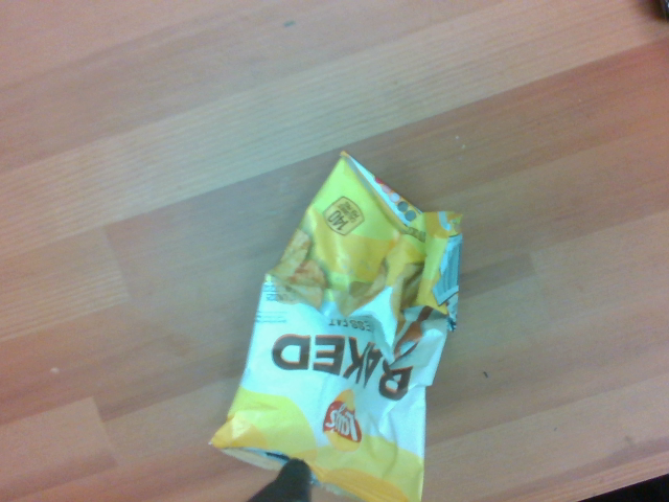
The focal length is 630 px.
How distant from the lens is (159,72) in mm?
338

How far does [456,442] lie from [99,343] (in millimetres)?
204

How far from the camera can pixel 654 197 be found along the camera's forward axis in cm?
34.1

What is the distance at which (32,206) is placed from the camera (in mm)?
343

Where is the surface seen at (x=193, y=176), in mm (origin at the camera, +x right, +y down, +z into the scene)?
(-76, -37, 341)

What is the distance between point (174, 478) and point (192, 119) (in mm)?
198

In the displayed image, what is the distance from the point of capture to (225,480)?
356 mm

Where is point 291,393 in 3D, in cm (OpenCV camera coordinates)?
(-2.4, 7.9, 33.3)

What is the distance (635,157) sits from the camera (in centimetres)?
33.9

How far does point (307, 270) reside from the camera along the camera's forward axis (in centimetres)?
31.8

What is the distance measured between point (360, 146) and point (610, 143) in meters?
0.133

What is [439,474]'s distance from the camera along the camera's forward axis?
0.356m

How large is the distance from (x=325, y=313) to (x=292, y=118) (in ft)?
0.355

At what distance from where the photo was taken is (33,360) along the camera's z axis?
0.351 m

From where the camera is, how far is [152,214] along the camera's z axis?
0.343 m

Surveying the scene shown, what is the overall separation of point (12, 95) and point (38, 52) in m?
0.027

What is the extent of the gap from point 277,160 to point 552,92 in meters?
0.150

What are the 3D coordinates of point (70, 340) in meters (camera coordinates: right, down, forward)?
(-0.145, 0.053, 0.349)
